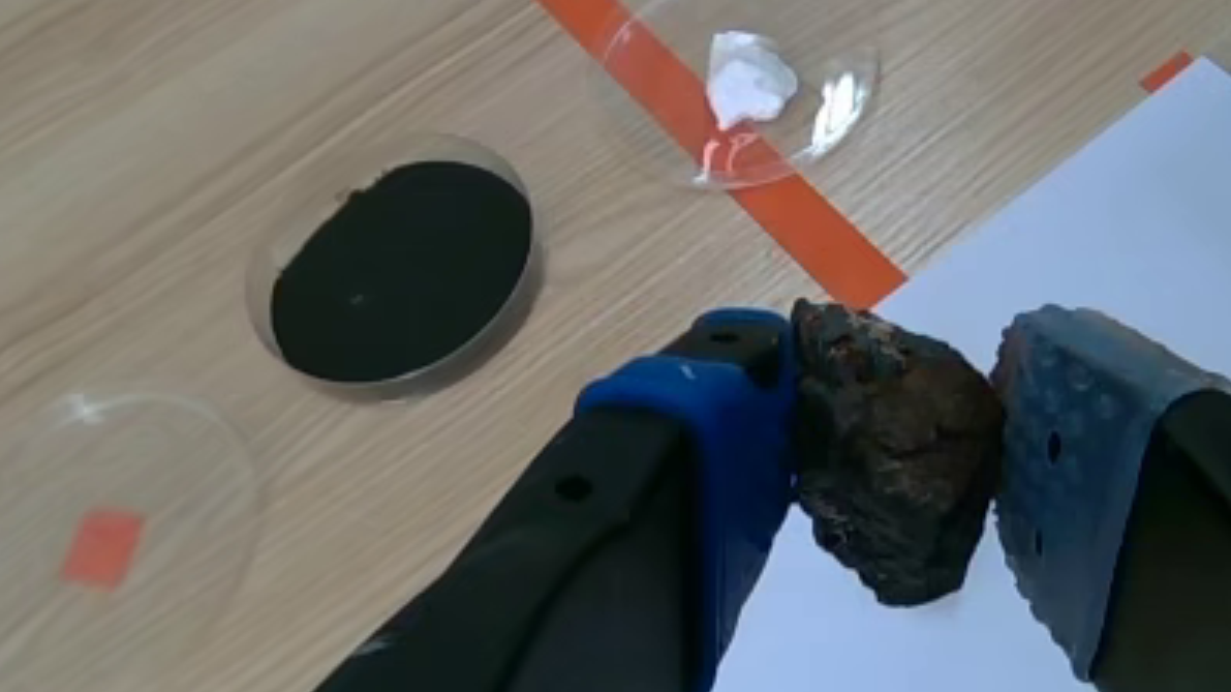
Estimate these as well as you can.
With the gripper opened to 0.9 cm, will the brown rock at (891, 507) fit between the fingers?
no
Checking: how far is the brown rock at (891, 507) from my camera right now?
roughly 13.8 cm
